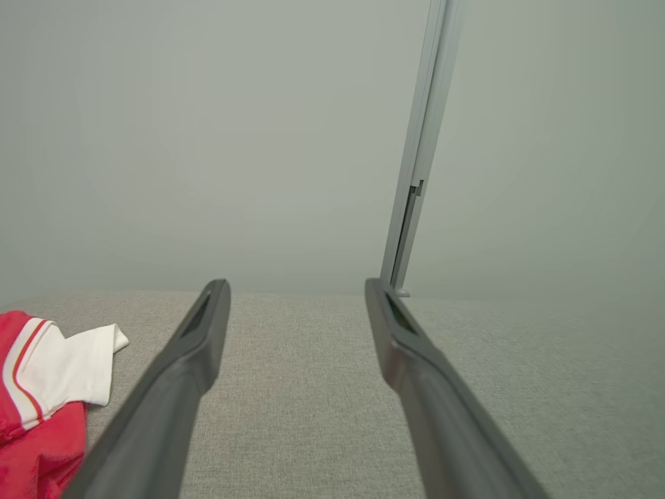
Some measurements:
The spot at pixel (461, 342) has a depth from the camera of 39.7 cm.
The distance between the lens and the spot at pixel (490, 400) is 30.9 cm.
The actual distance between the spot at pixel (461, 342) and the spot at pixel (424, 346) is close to 35.3 cm.
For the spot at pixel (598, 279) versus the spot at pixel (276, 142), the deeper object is the spot at pixel (598, 279).
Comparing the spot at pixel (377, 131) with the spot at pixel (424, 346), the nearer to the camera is the spot at pixel (424, 346).
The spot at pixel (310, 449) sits 24.2 cm from the camera.
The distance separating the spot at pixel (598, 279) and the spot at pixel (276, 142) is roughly 88.3 cm.
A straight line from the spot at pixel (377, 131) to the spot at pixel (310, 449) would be 58.5 cm long.
